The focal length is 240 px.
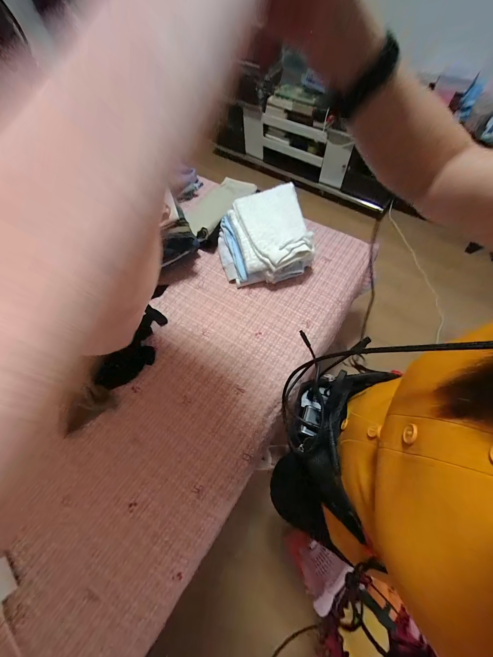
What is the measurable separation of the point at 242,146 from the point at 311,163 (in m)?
0.593

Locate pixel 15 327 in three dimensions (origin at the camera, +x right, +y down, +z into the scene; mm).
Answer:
(-706, -2, 743)

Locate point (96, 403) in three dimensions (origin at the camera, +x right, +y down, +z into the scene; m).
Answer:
(-0.486, 0.244, 0.788)

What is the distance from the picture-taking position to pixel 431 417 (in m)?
0.201

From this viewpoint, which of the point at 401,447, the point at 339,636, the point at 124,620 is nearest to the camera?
the point at 401,447

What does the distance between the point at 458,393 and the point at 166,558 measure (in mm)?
793

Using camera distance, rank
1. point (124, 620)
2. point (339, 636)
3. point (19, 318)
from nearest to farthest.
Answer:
point (124, 620), point (19, 318), point (339, 636)

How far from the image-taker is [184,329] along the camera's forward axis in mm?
889

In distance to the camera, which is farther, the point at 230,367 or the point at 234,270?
the point at 234,270

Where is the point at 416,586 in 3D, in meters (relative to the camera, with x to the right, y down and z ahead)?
(0.113, 0.172, 0.162)

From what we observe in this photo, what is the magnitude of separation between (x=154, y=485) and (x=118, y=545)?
0.159m

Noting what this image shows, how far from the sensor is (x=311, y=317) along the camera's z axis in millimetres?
883

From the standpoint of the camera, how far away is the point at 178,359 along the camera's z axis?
2.733 feet

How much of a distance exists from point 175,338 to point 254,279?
370mm

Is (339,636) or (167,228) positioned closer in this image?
(167,228)

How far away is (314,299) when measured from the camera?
2.991ft

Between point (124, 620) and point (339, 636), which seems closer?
point (124, 620)

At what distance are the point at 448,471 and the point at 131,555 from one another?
0.806 meters

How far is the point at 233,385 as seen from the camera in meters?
0.785

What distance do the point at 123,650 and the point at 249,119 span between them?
2614 mm

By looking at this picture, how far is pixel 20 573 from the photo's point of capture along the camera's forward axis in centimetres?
62.9

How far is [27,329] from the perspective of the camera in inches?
30.38

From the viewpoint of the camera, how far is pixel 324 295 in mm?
918
